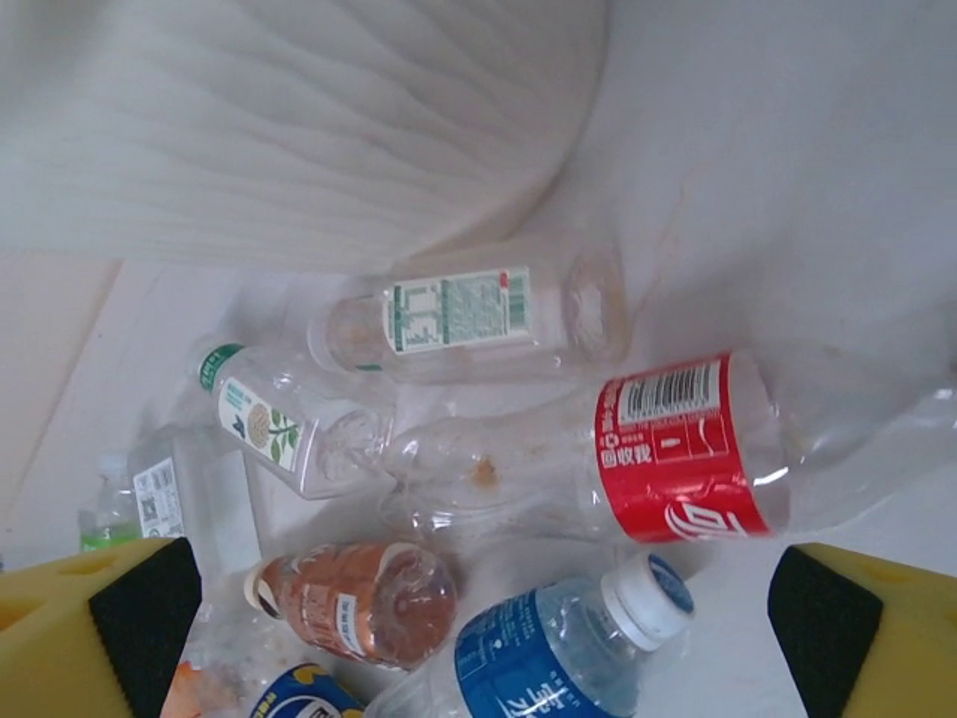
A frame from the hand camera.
Input: Does the robot need to move its hand up or down, as its camera sees things, to point at the blue-label bottle @ (x=554, y=651)? Format: JSON
Output: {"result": "down"}
Input: Ignoring left-right and up-down, how far ahead of the fingers along the gripper's axis is the blue-label bottle @ (x=554, y=651)? In centimetres, please. Format: JSON
Output: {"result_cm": 7.6}
Input: Along the gripper's axis, how far is the red-label bottle @ (x=688, y=449) ahead of the jaws? In centimetres, please. Format: JSON
Output: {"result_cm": 7.9}
